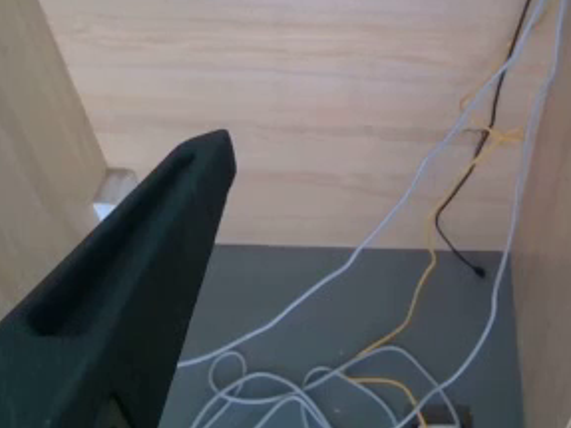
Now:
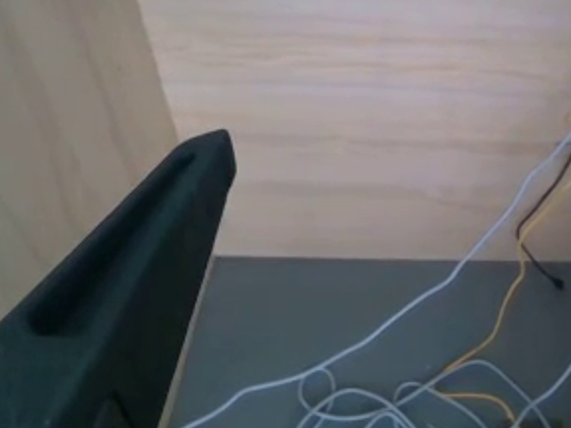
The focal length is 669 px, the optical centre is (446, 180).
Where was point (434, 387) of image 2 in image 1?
[344, 372]
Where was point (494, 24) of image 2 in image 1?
[386, 9]
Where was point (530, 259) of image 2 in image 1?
[449, 248]
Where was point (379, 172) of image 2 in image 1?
[292, 157]
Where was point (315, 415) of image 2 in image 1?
[222, 397]
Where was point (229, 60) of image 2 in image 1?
[131, 43]
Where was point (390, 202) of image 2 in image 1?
[308, 188]
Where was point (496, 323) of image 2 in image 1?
[413, 311]
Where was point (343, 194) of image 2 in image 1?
[260, 179]
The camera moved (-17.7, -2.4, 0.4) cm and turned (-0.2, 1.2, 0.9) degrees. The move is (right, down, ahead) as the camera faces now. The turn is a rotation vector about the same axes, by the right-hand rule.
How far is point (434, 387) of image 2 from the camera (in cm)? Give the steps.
In image 1: (344, 372)
Lens distortion: small
Corrected for the turn = (344, 372) rotated by (0.2, -1.2, -0.9) degrees = (333, 372)
Parallax in x = 333 − 434 = -101 px
Pixels from centre = 333 − 446 = -113 px
Depth = (focal length × move right − pixels from centre × move ahead) ÷ parallax = (669 × (-17.7) − (-113) × 0.4) ÷ (-101) = (-11841.3 − (-45.2)) ÷ (-101) = -11796.1 ÷ (-101) = 116.8 cm
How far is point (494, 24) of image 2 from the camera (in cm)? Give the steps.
In image 1: (386, 9)
Lens distortion: small
Corrected for the turn = (386, 9) rotated by (0.2, -1.2, -0.9) degrees = (369, 7)
Parallax in x = 369 − 494 = -125 px
Pixels from centre = 369 − 446 = -77 px
Depth = (focal length × move right − pixels from centre × move ahead) ÷ parallax = (669 × (-17.7) − (-77) × 0.4) ÷ (-125) = (-11841.3 − (-30.8)) ÷ (-125) = -11810.5 ÷ (-125) = 94.5 cm
